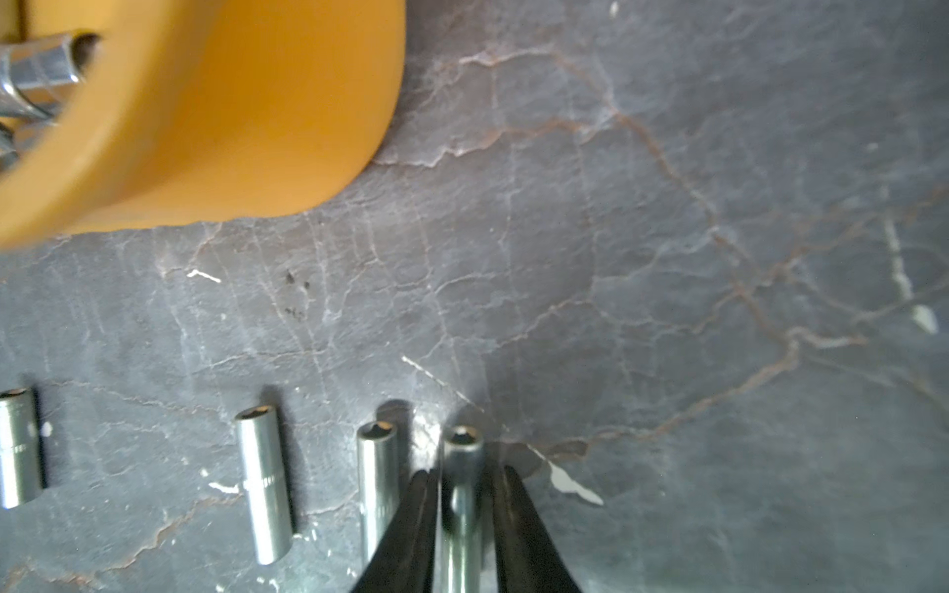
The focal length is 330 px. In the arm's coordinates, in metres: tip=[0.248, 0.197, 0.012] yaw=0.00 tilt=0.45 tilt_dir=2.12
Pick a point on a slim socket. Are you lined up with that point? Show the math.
Slim socket: pixel (462, 443)
Where the gripper would land: (466, 485)
Offset right in the image ≈ 0.000 m
Offset up in the image ≈ 0.014 m
Image right, in the arm's axes = (cos(yaw), sin(yaw)) = (cos(0.00), sin(0.00)) = (1.000, 0.000)
Image up, in the arm's axes = (-sin(yaw), cos(yaw)) = (0.000, 1.000)
Move = offset right · image right + offset up · image up = 0.000 · (1.000, 0.000) + 0.014 · (0.000, 1.000) = (0.000, 0.014) m
Target = tip + move = (0.248, 0.197) + (0.000, 0.014) = (0.248, 0.211) m
Distance to move = √(0.000² + 0.014²) = 0.014 m
Lined up (within 0.02 m)? 0.014 < 0.02, so yes
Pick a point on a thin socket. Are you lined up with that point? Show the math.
Thin socket: pixel (258, 435)
Where the gripper would land: (466, 485)
Offset right in the image ≈ -0.069 m
Offset up in the image ≈ 0.007 m
Image right, in the arm's axes = (cos(yaw), sin(yaw)) = (cos(0.00), sin(0.00)) = (1.000, 0.000)
Image up, in the arm's axes = (-sin(yaw), cos(yaw)) = (0.000, 1.000)
Move = offset right · image right + offset up · image up = -0.069 · (1.000, 0.000) + 0.007 · (0.000, 1.000) = (-0.069, 0.007) m
Target = tip + move = (0.248, 0.197) + (-0.069, 0.007) = (0.179, 0.204) m
Distance to move = √((-0.069)² + 0.007²) = 0.069 m
Lined up (within 0.02 m)? 0.069 ≥ 0.02, so no
